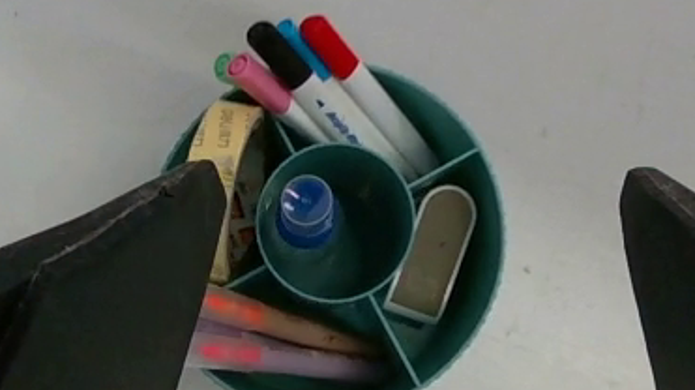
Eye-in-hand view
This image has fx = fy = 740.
Give me the range from the camera to the teal cup at pixel (343, 293). Measure in cm. Round it. Tell me briefly.
29 centimeters.
